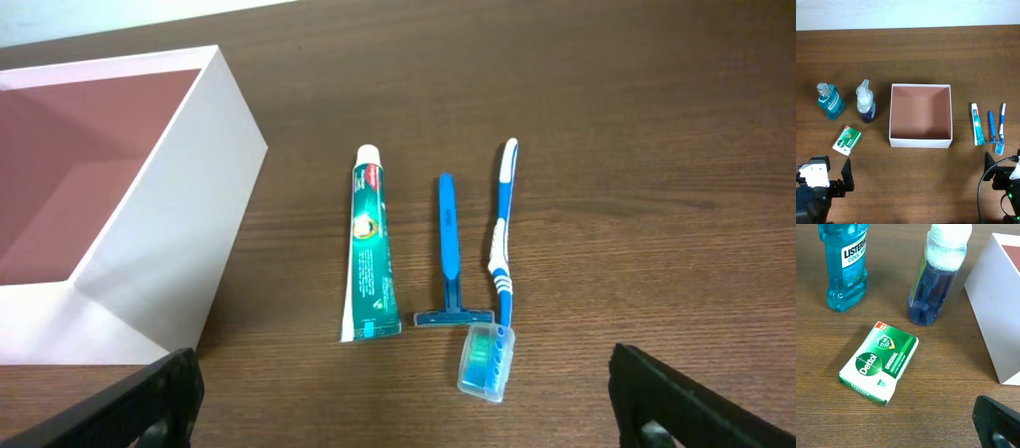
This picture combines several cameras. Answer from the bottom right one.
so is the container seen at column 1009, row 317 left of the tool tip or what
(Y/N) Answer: N
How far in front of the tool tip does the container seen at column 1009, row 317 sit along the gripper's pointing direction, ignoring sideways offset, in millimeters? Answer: 149
